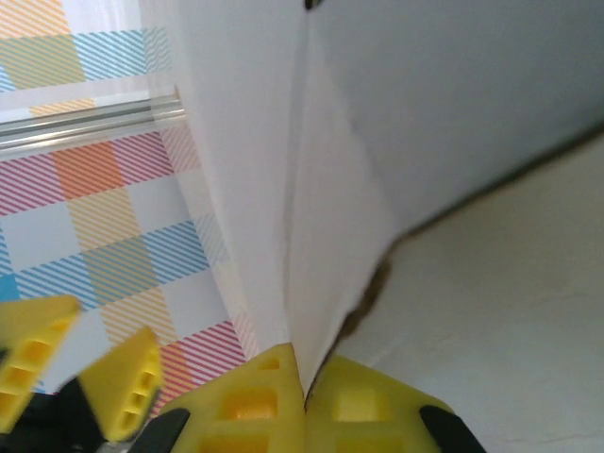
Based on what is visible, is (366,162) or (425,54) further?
(366,162)

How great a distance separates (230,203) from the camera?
1.060 ft

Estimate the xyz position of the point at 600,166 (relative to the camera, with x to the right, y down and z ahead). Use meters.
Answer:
(0.058, -0.012, 0.070)

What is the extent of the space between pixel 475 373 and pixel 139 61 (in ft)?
1.933

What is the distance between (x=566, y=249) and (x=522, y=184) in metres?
0.017

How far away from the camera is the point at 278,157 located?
7.95 inches

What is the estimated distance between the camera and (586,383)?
3.40 inches

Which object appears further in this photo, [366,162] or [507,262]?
[366,162]

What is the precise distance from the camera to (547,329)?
0.091 meters

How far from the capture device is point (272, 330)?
0.334m

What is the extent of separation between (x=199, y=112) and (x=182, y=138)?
112mm

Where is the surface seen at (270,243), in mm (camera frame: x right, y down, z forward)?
(-19, 11, 261)

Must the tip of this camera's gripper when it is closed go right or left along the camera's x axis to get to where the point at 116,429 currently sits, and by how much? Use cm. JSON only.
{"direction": "left", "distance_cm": 10.8}

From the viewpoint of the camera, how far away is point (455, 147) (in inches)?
3.89

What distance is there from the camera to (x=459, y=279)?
0.369 feet

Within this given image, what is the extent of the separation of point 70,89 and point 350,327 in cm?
56.3

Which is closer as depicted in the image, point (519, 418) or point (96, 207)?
point (519, 418)

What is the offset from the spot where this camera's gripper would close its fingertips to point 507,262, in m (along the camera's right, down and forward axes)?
(0.053, -0.026, 0.003)

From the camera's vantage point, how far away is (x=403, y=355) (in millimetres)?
152

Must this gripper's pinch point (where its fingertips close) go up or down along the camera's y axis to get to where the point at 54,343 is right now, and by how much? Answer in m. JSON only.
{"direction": "down", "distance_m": 0.022}

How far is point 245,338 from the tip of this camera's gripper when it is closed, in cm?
38.2

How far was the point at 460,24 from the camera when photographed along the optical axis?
3.42 inches

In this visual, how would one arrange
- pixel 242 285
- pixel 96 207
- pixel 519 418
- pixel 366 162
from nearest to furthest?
pixel 519 418
pixel 366 162
pixel 242 285
pixel 96 207

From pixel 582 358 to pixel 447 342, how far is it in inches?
1.73

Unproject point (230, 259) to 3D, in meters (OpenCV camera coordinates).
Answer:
(-0.071, 0.033, 0.394)

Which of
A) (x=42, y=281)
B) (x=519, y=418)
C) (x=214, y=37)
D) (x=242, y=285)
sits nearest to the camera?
(x=519, y=418)

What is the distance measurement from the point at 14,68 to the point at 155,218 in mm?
264
